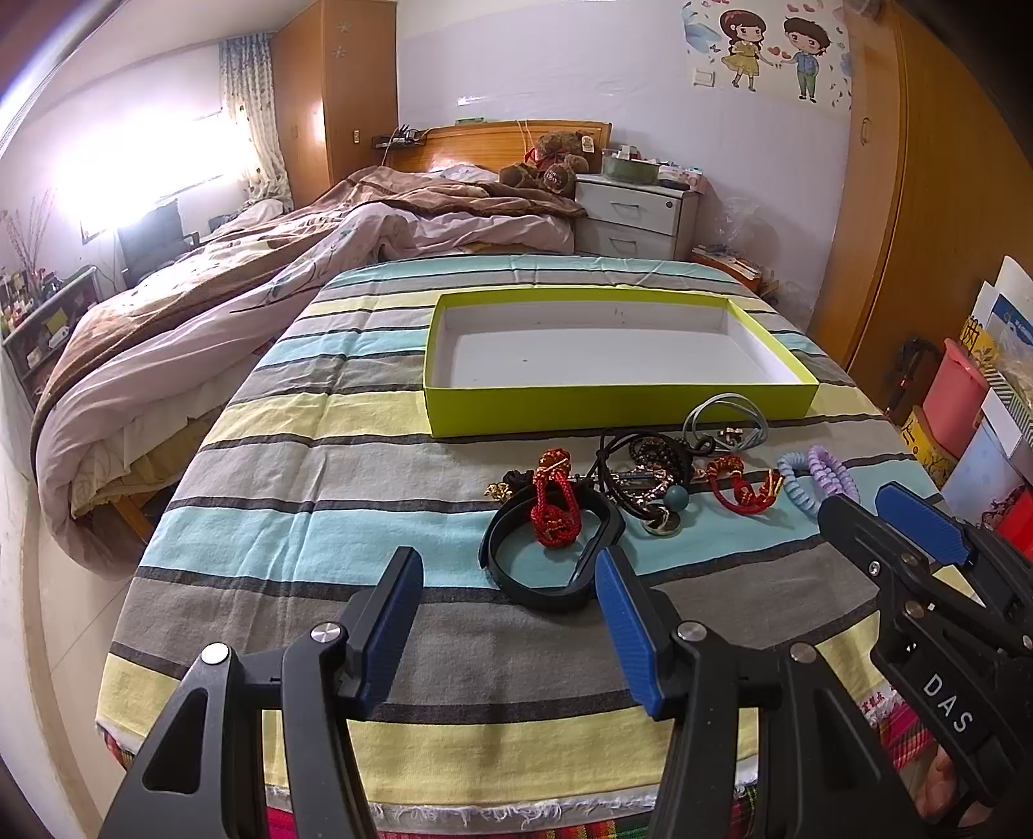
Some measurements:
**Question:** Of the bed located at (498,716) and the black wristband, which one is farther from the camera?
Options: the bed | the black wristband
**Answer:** the black wristband

